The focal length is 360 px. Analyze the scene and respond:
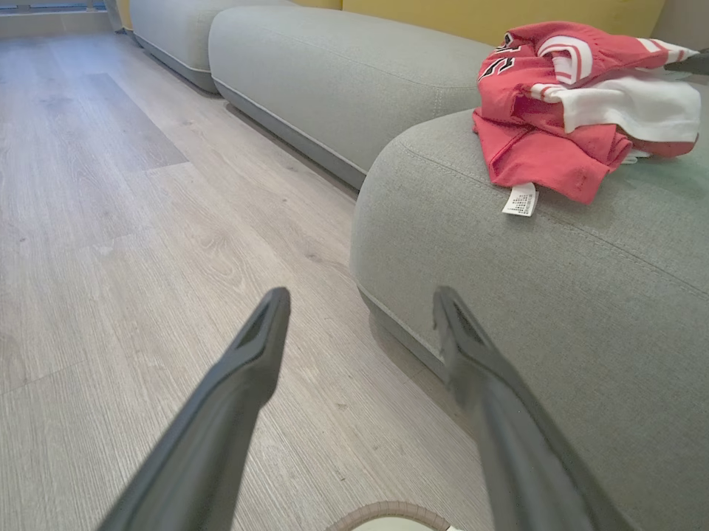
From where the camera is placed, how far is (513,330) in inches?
14.12

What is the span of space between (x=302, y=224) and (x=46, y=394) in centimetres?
56.0

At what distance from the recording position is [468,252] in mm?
375

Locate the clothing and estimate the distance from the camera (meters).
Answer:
(566,133), 0.323 meters

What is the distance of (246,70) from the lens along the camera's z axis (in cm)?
119.5

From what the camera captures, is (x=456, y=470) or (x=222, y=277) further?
(x=222, y=277)

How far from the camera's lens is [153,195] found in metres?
0.941

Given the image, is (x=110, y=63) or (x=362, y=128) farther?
(x=110, y=63)

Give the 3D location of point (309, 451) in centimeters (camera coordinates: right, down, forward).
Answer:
(-6.0, 24.7, 48.6)

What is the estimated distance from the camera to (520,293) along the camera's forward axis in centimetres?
34.1

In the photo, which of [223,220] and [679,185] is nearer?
[679,185]

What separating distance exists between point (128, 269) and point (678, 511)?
2.869ft

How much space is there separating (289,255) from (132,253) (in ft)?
1.061

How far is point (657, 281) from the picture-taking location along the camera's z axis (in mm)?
276

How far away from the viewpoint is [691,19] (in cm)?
87.1

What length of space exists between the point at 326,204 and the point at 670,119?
755mm

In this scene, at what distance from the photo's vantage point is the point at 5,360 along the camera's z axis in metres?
0.552

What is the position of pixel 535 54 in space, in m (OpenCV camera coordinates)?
(0.193, -0.226, 0.364)
